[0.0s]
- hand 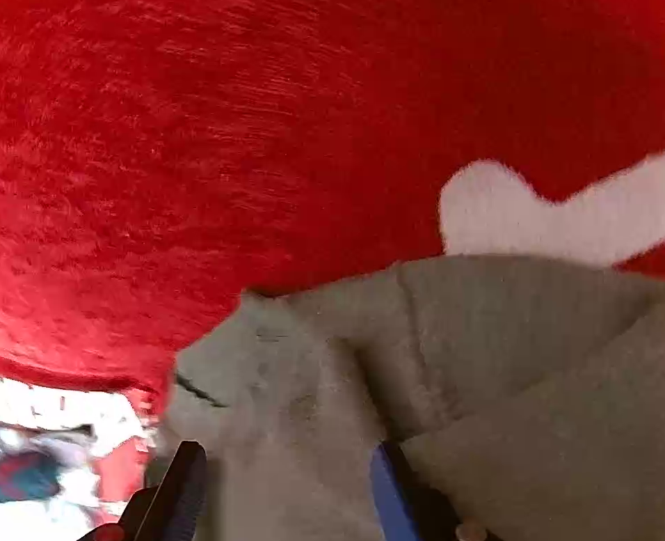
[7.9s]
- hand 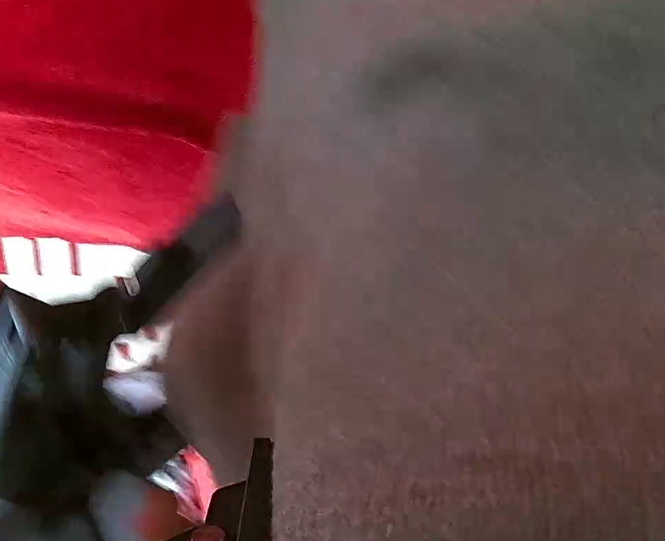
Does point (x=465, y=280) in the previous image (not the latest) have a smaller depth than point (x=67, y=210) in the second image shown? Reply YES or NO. YES
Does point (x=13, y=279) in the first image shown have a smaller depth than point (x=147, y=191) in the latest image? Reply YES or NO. YES
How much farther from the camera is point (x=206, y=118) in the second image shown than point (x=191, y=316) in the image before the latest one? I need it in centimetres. 9.2 centimeters
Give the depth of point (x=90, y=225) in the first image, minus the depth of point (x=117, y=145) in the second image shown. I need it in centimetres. -17.4 centimeters
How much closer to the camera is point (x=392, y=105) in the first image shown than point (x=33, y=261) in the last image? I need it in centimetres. 30.1 centimeters
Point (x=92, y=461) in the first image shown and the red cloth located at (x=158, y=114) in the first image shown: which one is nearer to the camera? the red cloth located at (x=158, y=114) in the first image shown
